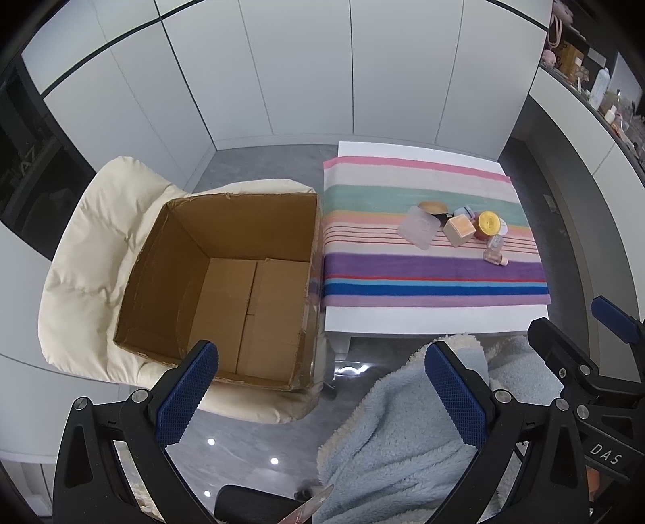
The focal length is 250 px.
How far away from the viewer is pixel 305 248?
0.49 meters

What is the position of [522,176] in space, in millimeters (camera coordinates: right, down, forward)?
(1357, -650, 1153)

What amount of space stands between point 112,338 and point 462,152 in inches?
67.15

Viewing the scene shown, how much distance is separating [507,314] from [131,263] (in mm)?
861

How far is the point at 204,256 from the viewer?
21.70 inches

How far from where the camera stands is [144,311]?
36.2 centimetres

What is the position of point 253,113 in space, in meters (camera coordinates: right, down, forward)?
(-0.373, -0.893, 1.143)

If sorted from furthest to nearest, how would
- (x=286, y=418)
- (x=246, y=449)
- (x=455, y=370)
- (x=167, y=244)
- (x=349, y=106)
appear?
(x=349, y=106) > (x=246, y=449) > (x=167, y=244) > (x=286, y=418) > (x=455, y=370)

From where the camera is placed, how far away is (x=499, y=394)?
0.06 meters

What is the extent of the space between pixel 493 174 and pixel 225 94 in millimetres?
1312

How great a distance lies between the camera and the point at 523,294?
1.413 ft

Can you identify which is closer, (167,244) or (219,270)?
(167,244)

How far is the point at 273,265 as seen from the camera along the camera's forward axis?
1.798 ft

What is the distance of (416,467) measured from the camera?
8.94 inches

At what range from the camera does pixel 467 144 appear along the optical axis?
109.5 centimetres

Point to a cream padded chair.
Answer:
(93, 258)

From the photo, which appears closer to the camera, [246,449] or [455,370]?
[455,370]

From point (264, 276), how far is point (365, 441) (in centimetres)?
38.9
